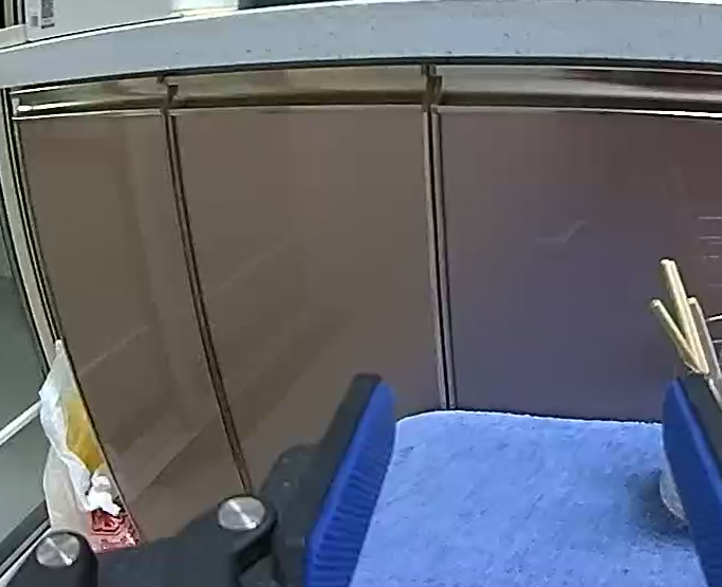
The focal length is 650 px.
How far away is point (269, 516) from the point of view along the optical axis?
0.084 metres

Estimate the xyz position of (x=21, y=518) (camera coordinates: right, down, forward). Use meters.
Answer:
(-0.616, 0.397, 0.982)

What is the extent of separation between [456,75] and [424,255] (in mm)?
145

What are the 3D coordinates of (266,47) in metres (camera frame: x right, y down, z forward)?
(-0.082, -0.190, 0.488)

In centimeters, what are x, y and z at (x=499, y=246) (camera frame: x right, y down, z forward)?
(10.5, -3.5, 48.5)

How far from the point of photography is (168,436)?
0.767 m

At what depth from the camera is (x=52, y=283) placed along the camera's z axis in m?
0.749

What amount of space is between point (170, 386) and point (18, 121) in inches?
13.77

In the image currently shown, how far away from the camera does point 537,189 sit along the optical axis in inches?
17.83

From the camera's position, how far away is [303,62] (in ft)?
1.600

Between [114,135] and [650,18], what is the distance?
50.0 cm

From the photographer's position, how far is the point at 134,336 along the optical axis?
0.712 metres

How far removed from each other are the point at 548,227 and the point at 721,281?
5.40 inches

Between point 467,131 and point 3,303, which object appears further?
point 3,303

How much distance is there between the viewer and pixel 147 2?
0.530 meters

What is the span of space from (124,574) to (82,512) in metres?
0.951

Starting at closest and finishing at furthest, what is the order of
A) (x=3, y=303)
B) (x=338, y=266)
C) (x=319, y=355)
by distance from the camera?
(x=338, y=266)
(x=319, y=355)
(x=3, y=303)

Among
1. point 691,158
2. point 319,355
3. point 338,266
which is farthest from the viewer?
point 319,355

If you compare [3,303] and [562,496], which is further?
[3,303]

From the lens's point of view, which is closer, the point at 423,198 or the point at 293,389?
the point at 423,198

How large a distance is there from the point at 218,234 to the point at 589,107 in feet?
1.149

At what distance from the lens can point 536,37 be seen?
400mm

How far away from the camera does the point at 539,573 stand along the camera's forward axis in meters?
0.378
